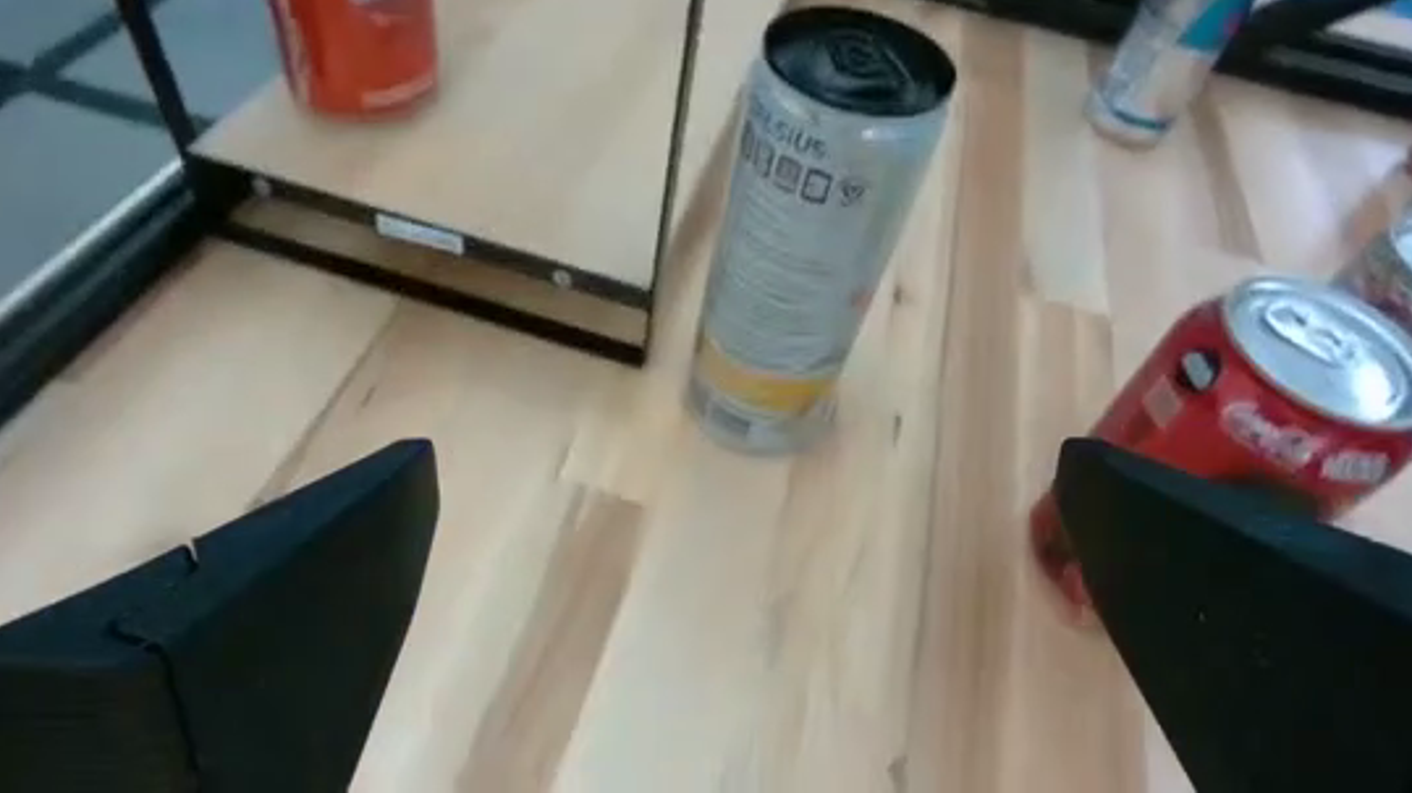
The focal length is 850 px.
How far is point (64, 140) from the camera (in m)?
1.563
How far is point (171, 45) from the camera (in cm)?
180.1
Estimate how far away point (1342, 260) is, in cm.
47.8
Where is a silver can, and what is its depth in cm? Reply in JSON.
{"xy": [818, 231], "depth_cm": 24.4}
